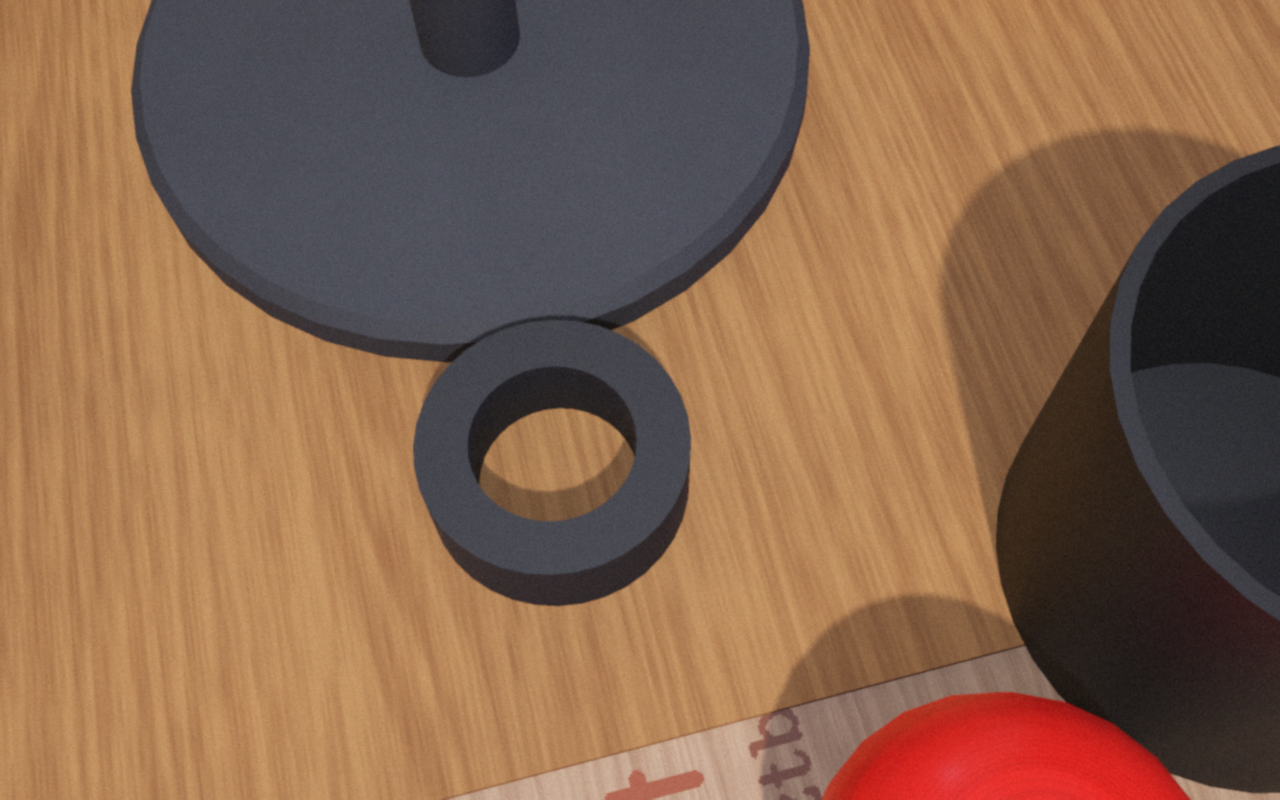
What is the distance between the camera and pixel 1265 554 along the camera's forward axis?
0.860 ft

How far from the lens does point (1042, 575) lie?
0.24 metres

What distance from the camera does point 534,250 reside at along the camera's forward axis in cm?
28.3

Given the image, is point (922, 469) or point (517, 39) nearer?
point (922, 469)

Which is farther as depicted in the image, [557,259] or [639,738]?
[557,259]

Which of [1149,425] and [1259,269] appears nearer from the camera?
[1259,269]

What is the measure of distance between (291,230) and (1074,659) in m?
0.18

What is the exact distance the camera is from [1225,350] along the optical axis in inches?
10.82

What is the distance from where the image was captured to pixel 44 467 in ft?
0.91

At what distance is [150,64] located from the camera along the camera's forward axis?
0.31m

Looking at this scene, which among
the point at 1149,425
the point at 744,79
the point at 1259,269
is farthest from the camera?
the point at 744,79

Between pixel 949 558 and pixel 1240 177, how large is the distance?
0.298ft

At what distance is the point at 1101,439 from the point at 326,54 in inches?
7.53

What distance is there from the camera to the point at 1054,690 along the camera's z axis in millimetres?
257

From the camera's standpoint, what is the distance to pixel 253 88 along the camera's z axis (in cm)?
30.2

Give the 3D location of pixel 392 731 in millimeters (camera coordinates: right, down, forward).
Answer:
(-46, 62, 254)

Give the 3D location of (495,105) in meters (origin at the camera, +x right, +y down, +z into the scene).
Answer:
(-0.032, -0.064, 0.299)

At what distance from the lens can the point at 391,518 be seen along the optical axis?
0.27 metres

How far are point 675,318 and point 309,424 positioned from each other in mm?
79

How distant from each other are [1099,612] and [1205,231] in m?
0.07

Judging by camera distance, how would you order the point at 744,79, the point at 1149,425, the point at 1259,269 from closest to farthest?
the point at 1259,269 → the point at 1149,425 → the point at 744,79

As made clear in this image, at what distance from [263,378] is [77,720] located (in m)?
0.08

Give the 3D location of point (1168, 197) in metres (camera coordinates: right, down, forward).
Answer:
(0.117, -0.045, 0.303)
